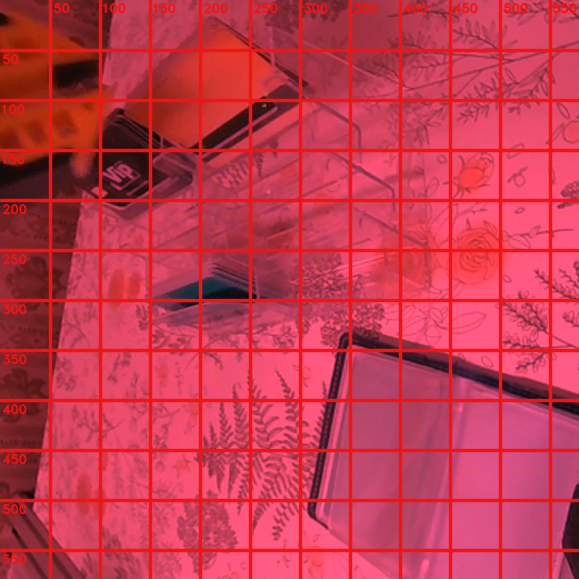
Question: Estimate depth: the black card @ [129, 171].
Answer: 36.4 cm

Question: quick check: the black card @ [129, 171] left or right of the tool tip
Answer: Left

